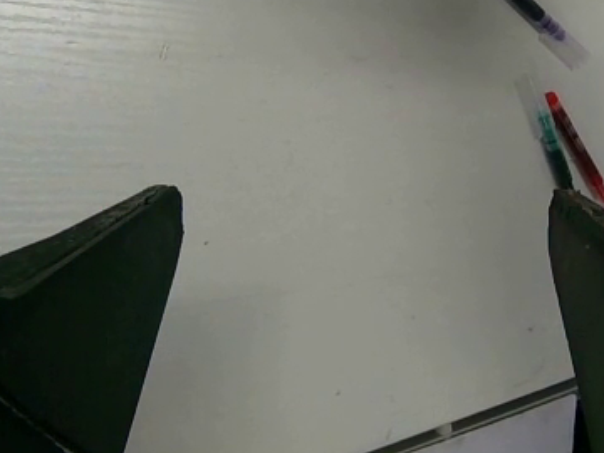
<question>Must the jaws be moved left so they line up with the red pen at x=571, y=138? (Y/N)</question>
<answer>N</answer>
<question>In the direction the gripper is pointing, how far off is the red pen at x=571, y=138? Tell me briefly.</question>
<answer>The approach depth from the fingertips to the red pen at x=571, y=138 is about 0.204 m.</answer>
